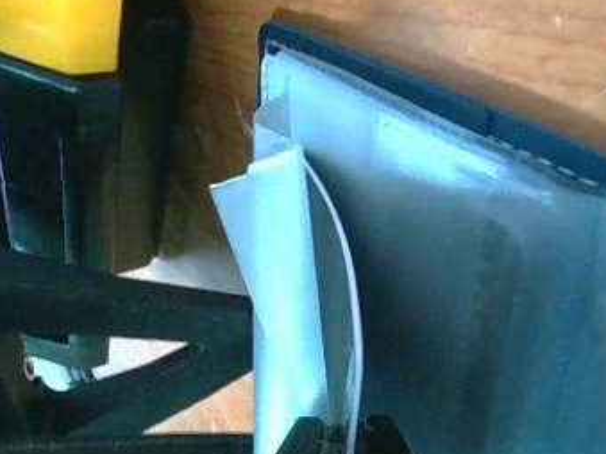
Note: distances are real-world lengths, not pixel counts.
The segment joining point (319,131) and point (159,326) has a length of 63 millimetres.
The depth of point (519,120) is 76 millimetres.
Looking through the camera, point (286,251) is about 112 millimetres away.
